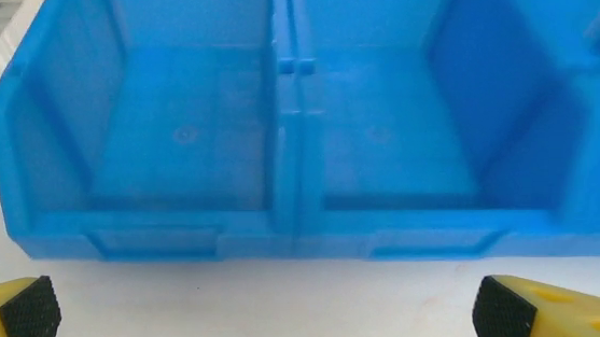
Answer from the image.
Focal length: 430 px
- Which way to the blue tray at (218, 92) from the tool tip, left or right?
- I'd say left.
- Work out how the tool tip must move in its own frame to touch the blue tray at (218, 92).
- Move 3.6 cm left, 4.7 cm down and 27.3 cm forward.
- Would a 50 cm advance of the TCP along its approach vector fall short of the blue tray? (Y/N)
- N
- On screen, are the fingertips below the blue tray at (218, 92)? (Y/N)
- Y.
